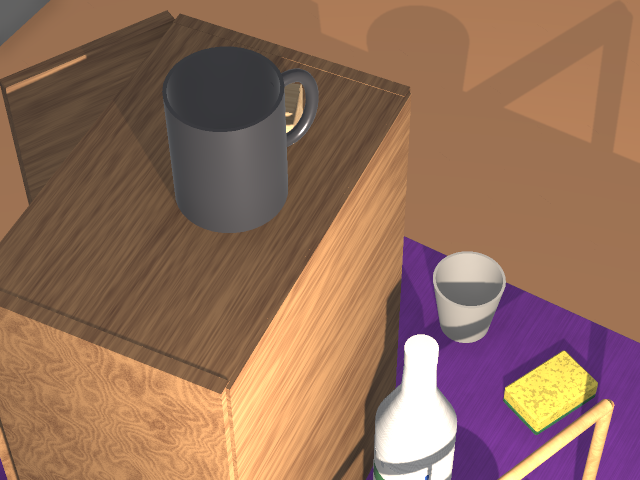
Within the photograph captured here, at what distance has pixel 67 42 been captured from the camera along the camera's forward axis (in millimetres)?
2877

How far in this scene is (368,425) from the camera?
4.860 feet

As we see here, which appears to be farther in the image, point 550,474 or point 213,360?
point 550,474

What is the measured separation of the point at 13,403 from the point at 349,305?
0.288 meters

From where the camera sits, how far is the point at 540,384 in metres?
1.599

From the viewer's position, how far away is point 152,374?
1051 millimetres

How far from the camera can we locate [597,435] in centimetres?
133.4

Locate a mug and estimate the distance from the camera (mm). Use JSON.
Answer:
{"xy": [237, 159], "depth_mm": 1061}

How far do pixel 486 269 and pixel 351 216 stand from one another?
51.0 centimetres

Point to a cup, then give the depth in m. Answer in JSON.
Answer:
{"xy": [467, 288], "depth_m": 1.683}

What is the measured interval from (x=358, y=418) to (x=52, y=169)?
1.236 feet

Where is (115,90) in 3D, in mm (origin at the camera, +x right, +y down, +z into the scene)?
(-178, -130, 1296)

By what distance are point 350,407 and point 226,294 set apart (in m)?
0.335

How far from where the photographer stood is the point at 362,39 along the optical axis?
287.5 cm

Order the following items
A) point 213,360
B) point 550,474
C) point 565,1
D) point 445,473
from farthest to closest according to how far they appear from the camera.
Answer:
point 565,1 → point 550,474 → point 445,473 → point 213,360

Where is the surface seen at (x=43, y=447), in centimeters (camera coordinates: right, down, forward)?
(-22.7, 17.0, 122.2)

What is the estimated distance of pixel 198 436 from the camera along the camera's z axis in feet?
3.569

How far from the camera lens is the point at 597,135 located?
8.876 ft

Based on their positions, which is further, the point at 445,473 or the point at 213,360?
the point at 445,473
